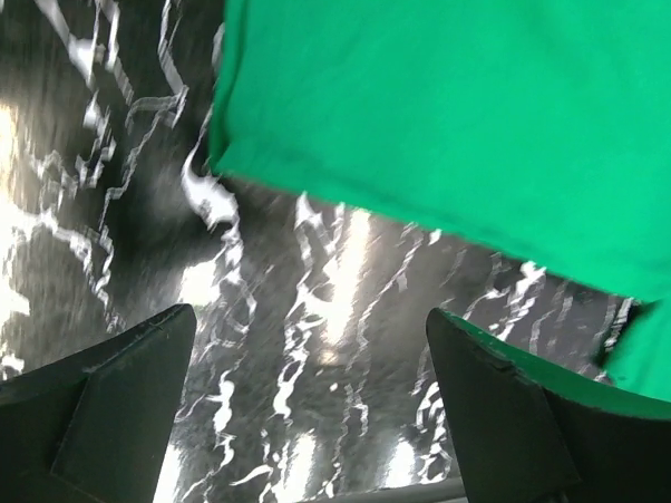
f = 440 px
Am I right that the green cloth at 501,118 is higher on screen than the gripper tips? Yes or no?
yes

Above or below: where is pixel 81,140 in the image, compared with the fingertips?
above

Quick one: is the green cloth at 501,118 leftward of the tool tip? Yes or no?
no

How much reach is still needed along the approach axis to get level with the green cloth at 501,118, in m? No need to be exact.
0.14

